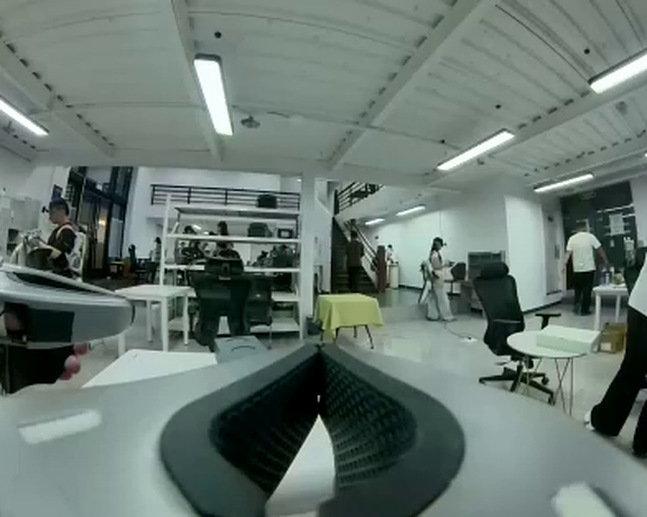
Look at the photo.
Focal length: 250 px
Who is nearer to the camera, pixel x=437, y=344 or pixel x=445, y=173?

pixel x=437, y=344

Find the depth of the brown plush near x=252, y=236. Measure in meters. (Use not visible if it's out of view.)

not visible

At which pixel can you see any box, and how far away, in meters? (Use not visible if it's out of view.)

x=236, y=344, 0.82 m

